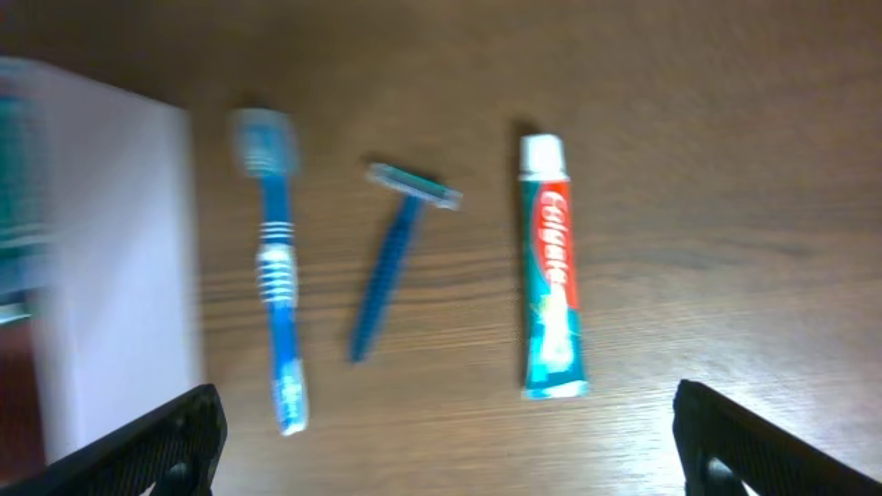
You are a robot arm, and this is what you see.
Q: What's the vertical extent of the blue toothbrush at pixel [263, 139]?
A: The blue toothbrush at pixel [263, 139] rises 0.7 in from the tabletop.
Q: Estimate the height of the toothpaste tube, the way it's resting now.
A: As it sits, the toothpaste tube is 0.8 in tall.
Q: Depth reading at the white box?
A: The white box appears at a camera distance of 8.6 in.
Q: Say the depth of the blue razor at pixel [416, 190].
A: The blue razor at pixel [416, 190] appears at a camera distance of 10.0 in.
